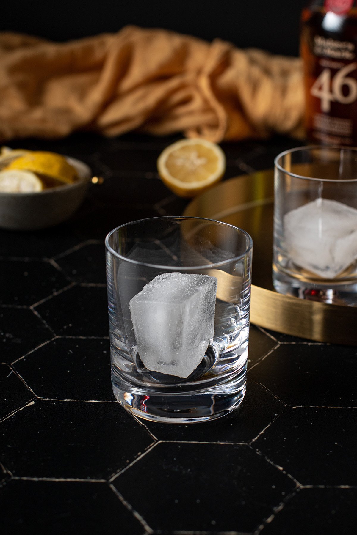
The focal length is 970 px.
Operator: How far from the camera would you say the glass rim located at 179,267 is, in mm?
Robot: around 544 millimetres
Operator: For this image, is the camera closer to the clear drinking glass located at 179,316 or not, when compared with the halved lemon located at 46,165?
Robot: yes
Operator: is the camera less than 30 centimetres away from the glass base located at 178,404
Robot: no
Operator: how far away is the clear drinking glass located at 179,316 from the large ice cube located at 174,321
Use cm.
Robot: around 0.4 centimetres
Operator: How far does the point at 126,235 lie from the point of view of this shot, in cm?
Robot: around 58.7 centimetres
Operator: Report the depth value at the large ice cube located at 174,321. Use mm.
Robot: around 553 millimetres
